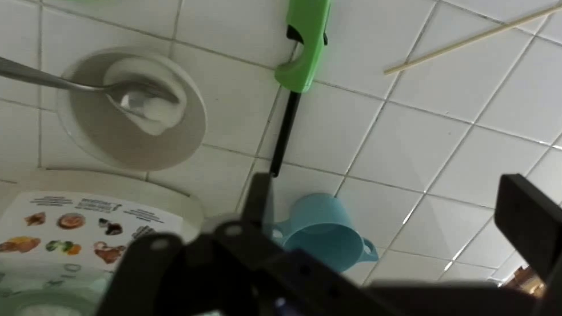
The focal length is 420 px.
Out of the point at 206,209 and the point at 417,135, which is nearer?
the point at 417,135

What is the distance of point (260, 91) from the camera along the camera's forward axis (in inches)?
16.89

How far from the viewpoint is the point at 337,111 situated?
44.8 centimetres

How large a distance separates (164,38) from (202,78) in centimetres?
5.1

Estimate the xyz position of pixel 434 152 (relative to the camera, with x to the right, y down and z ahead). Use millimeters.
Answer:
(183, -6, 489)

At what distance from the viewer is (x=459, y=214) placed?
55.6cm

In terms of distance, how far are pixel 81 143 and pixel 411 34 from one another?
1.093 ft

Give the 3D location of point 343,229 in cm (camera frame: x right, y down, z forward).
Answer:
(8.0, 9.0, 52.9)

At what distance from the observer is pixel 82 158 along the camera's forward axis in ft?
1.569

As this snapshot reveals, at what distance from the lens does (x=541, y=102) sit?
449 millimetres

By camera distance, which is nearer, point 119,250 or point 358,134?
point 119,250

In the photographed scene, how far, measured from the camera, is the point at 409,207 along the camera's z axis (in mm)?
545

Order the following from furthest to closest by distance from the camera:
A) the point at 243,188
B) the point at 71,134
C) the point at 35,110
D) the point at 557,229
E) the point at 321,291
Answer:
1. the point at 243,188
2. the point at 35,110
3. the point at 71,134
4. the point at 557,229
5. the point at 321,291

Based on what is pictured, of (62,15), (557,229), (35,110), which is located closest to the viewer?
(557,229)

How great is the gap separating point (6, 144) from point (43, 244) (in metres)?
0.140

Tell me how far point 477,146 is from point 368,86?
0.165 m

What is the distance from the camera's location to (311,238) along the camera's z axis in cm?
54.7

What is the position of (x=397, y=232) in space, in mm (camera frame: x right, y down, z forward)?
(161, 103, 574)

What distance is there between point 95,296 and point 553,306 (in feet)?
1.153

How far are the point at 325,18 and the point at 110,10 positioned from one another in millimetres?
190

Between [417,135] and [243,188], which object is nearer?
[417,135]

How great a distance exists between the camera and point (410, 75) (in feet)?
1.392

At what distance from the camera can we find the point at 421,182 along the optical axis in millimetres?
518
